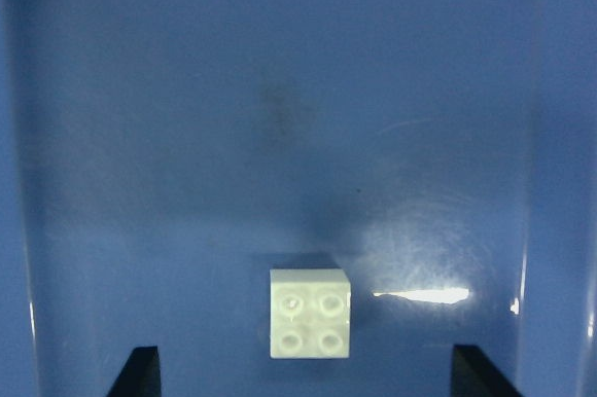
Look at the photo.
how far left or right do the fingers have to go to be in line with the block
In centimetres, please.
0.4 to the right
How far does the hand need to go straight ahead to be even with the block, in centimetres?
4.0
